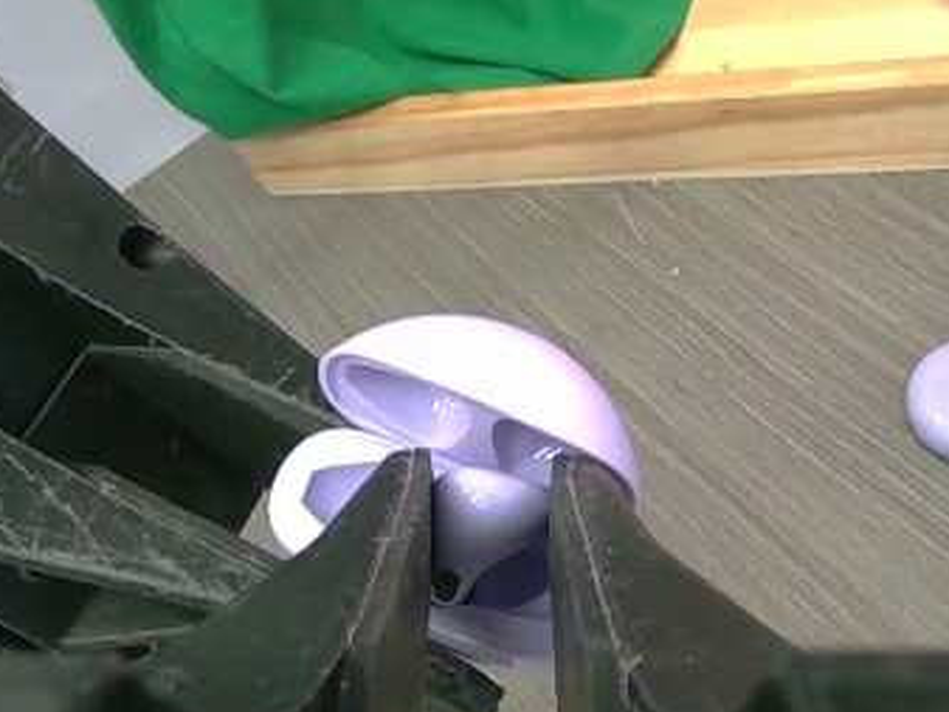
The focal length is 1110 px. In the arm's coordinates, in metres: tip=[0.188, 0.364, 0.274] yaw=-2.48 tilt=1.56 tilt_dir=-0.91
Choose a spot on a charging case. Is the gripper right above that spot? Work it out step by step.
Charging case: at (468, 389)
Spot straight below the gripper: (501, 501)
Offset right in the picture ≈ 0.001 m
Offset up in the picture ≈ 0.007 m
Picture right, in the arm's axes = (cos(yaw), sin(yaw)) = (cos(-2.48), sin(-2.48)) = (-0.789, -0.614)
Picture up, in the arm's axes = (-sin(yaw), cos(yaw)) = (0.614, -0.789)
Move = offset right * picture right + offset up * picture up = 0.001 * (-0.789, -0.614) + 0.007 * (0.614, -0.789) = (0.004, -0.006) m
Goal = tip + move = (0.188, 0.364) + (0.004, -0.006) = (0.192, 0.358) m
Distance to move = sqrt(0.004^2 + (-0.006)^2) = 0.007 m
Lined up (within 0.02 m)? 0.007 < 0.02, so yes
